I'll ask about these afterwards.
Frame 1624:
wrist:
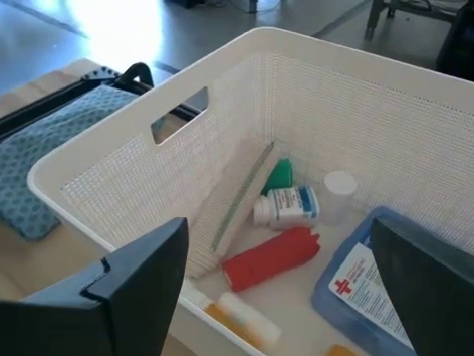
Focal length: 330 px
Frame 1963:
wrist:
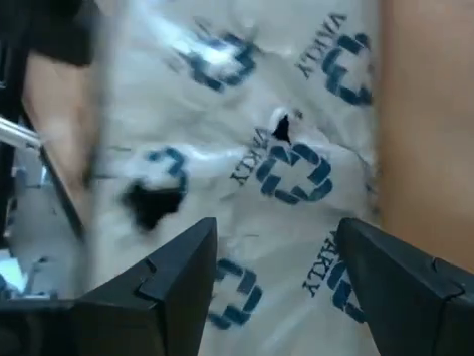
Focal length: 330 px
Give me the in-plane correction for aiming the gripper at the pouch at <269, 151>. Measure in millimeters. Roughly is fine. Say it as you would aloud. left five millimetres / up eighteen millimetres
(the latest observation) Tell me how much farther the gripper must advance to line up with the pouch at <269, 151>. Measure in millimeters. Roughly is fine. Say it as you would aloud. forty-one millimetres
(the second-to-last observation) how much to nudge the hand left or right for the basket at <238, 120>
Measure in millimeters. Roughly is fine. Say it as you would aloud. left thirty-four millimetres
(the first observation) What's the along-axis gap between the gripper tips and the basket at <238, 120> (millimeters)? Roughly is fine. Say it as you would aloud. three hundred three millimetres
